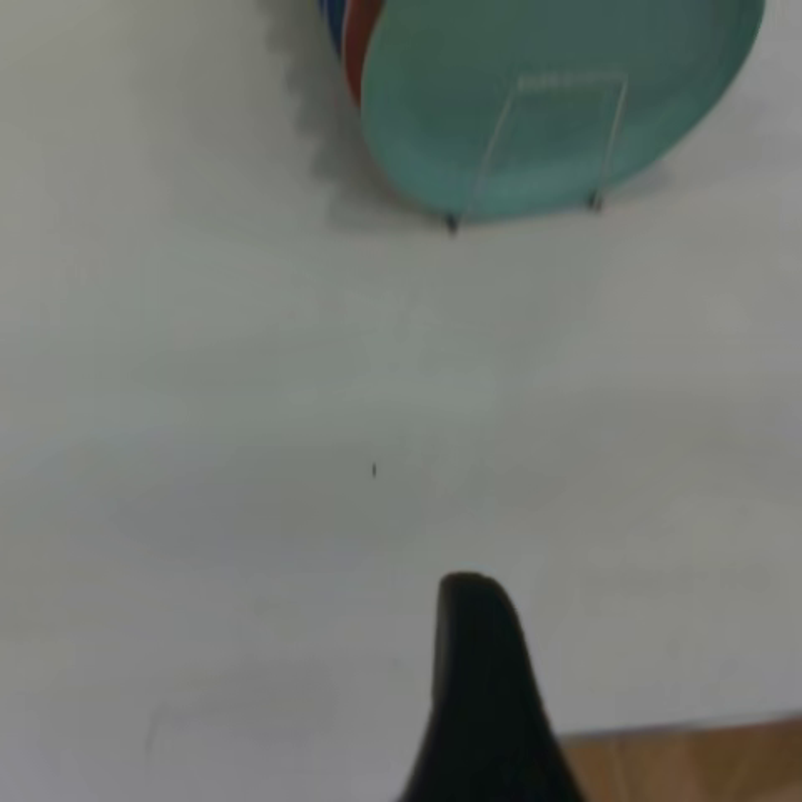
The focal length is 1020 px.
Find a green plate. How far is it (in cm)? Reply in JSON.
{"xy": [508, 107], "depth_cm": 54.5}
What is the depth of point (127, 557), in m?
0.478
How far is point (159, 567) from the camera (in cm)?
47.5
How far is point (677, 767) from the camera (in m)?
0.436
